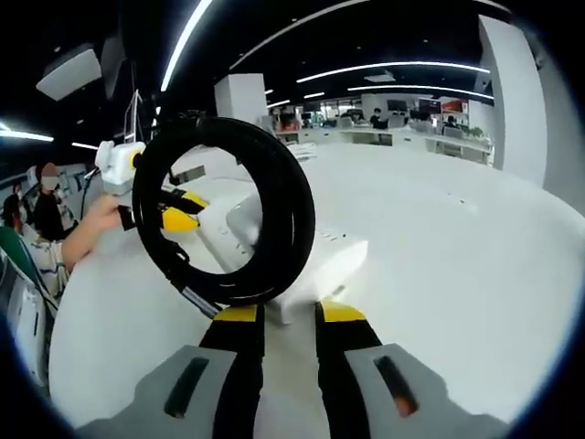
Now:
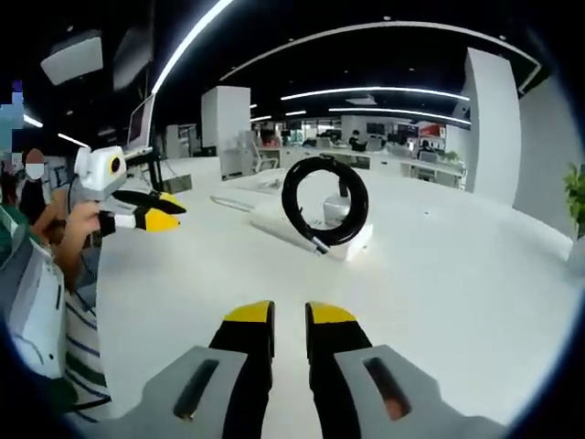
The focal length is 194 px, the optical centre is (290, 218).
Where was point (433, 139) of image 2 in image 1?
[456, 115]
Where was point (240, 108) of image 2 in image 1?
[255, 95]
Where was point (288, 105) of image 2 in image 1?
[305, 88]
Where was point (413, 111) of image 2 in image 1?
[433, 86]
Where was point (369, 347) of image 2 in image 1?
on the gripper
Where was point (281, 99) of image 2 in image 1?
[296, 82]
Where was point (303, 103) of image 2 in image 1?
[320, 84]
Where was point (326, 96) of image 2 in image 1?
[343, 75]
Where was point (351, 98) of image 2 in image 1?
[369, 75]
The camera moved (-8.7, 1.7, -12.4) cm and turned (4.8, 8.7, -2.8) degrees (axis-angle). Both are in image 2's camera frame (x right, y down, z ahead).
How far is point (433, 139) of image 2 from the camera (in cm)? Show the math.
Same point in image 1: (456, 115)
Lens distortion: too large to triangulate
Estimated depth ≈ 362.4 cm
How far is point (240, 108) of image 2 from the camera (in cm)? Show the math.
Same point in image 1: (255, 95)
Lens distortion: too large to triangulate
Estimated depth ≈ 428.8 cm
